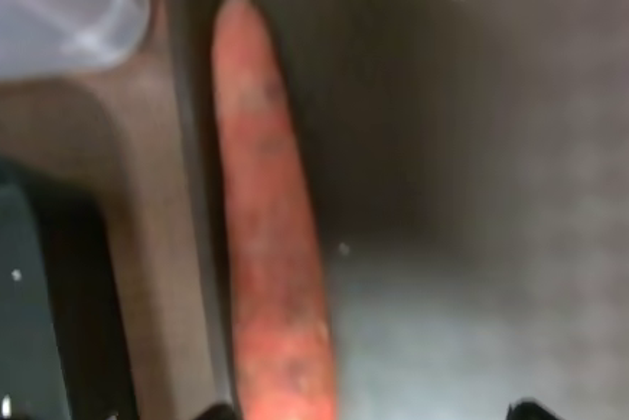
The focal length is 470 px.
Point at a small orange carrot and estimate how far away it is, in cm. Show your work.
Position in the image: (270, 247)
Edge pixels: (227, 234), (315, 228)
Size in the image = √((315 - 227)² + (234 - 228)²) = 88 px
Actual size ≈ 2.5 cm
Depth = focal length · actual size / size in the image = 470 · 2.5 / 88 = 13.4 cm
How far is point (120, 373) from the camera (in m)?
0.14
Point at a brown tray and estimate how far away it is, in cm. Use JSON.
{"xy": [602, 217], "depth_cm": 15.1}
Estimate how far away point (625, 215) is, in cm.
15.1
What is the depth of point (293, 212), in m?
0.13
